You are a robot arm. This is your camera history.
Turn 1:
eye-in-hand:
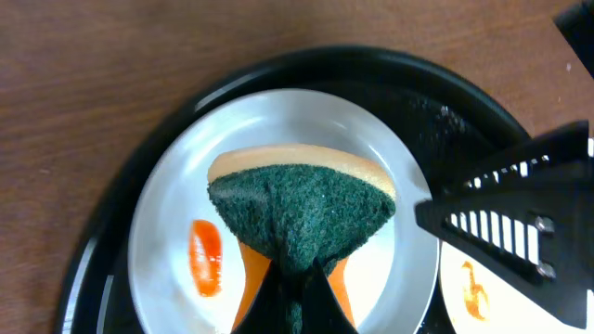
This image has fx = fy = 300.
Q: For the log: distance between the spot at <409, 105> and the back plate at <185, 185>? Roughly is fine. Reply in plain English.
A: Estimated: 7 inches.
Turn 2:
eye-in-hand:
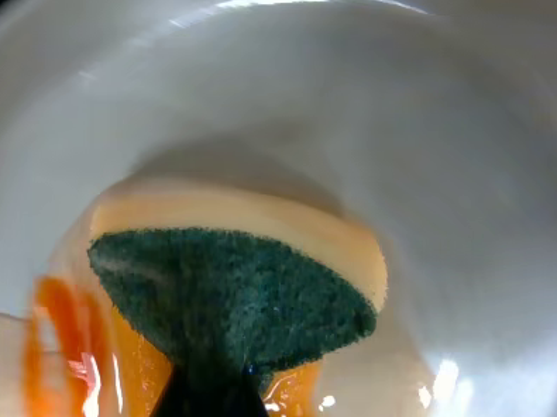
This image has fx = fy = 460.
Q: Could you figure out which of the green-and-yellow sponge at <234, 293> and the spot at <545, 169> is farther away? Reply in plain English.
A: It would be the spot at <545, 169>.
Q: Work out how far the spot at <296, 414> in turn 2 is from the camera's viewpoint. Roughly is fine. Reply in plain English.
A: About 4 inches.
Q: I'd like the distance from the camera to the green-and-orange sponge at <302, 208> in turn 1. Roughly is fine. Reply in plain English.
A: That's 4 inches.
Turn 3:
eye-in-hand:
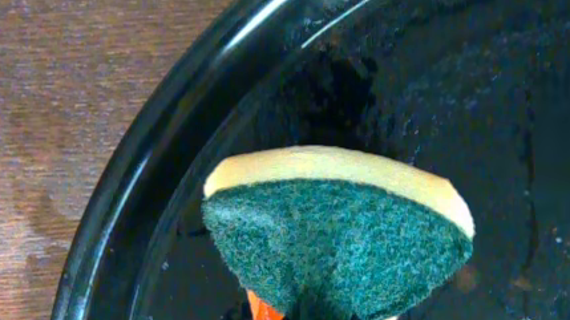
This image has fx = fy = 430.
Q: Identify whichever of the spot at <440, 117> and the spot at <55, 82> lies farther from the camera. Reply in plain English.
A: The spot at <55, 82> is further away.
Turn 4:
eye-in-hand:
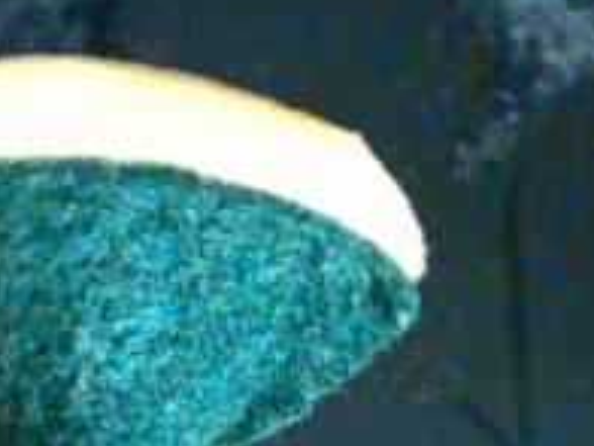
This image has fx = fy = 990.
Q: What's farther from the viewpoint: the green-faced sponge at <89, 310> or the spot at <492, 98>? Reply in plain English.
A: I think the spot at <492, 98>.
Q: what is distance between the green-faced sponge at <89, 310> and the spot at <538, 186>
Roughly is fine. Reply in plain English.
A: Close to 5 inches.
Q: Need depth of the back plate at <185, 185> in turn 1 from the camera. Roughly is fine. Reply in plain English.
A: Maybe 7 inches.
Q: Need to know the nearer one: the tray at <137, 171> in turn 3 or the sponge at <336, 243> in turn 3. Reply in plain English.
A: The sponge, by the look of it.
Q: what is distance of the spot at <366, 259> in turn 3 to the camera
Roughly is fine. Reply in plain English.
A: Around 3 inches.
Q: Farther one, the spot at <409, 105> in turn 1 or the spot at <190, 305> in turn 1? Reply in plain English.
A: Farther: the spot at <409, 105> in turn 1
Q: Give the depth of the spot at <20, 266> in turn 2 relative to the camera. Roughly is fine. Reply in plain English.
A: Roughly 4 inches.
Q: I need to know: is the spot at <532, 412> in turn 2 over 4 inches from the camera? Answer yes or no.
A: Yes.
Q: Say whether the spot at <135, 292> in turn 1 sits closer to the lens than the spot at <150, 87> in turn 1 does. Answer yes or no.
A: Yes.
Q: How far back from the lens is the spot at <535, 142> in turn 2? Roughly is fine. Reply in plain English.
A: About 5 inches.
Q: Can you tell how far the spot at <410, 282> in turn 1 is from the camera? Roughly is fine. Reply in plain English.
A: I'd estimate 8 inches.
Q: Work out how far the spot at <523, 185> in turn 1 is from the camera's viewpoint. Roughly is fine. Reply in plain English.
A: Around 5 inches.
